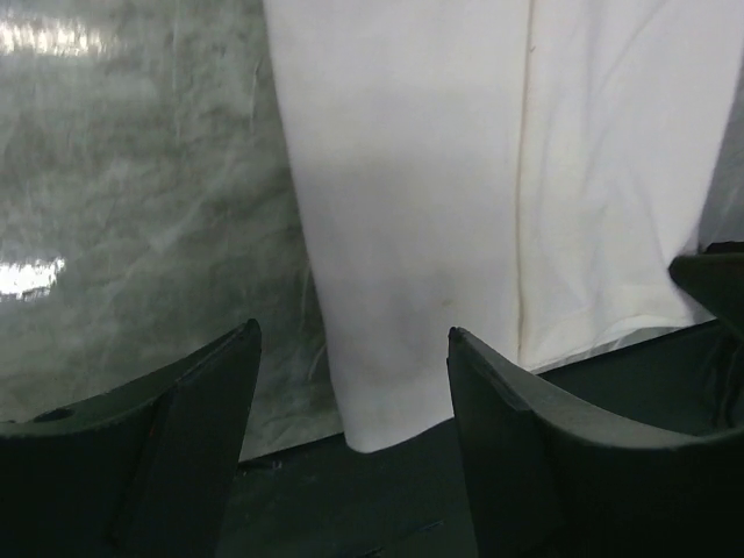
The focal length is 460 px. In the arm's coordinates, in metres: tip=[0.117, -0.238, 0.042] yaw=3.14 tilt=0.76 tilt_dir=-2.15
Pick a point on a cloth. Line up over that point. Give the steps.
Cloth: pixel (502, 159)
Spot straight below the gripper: (318, 308)
Error right in the image ≈ 0.082 m
Error up in the image ≈ 0.056 m
Image right, in the arm's axes = (cos(yaw), sin(yaw)) = (cos(3.14), sin(3.14)) = (-1.000, 0.002)
Image up, in the arm's axes = (-sin(yaw), cos(yaw)) = (-0.002, -1.000)
Move = error right * image right + error up * image up = 0.082 * (-1.000, 0.002) + 0.056 * (-0.002, -1.000) = (-0.082, -0.056) m
New position = tip + move = (0.117, -0.238) + (-0.082, -0.056) = (0.035, -0.294) m
Length of the move = sqrt((-0.082)^2 + (-0.056)^2) = 0.099 m
Lined up to begin with (within 0.02 m)? 0.099 >= 0.02, so no
